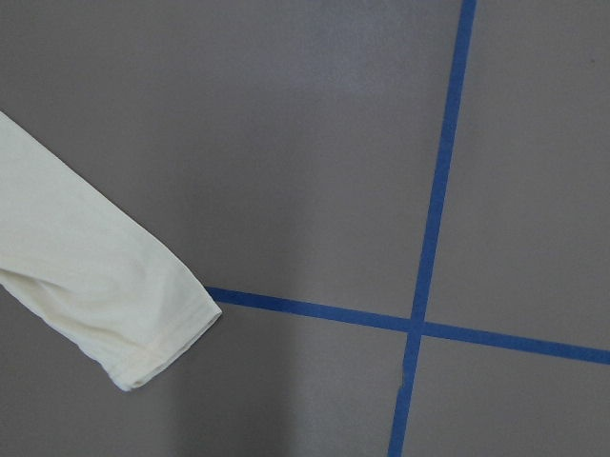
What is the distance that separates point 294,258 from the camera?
0.32 m

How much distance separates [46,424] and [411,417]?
0.894 ft

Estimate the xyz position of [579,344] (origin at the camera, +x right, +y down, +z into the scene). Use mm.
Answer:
(194, 83, 312)

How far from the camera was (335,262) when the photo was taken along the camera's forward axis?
0.32m

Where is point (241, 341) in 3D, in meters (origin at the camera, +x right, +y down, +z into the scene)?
(-0.047, 0.084, 0.323)

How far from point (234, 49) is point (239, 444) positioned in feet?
0.95

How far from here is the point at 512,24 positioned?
310 mm

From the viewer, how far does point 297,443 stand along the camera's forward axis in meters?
0.32

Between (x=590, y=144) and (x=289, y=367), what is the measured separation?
267mm

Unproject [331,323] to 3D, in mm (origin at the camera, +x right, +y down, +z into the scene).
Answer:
(18, 70, 320)

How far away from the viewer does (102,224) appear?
32.4 cm

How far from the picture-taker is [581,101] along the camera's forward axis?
1.012ft

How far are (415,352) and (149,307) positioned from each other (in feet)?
0.64

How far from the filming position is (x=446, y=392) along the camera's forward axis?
1.039 ft

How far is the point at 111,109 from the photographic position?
0.32m

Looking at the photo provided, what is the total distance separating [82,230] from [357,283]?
20.6 centimetres

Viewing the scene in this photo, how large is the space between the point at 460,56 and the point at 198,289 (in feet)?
0.82

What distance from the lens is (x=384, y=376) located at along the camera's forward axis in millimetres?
318
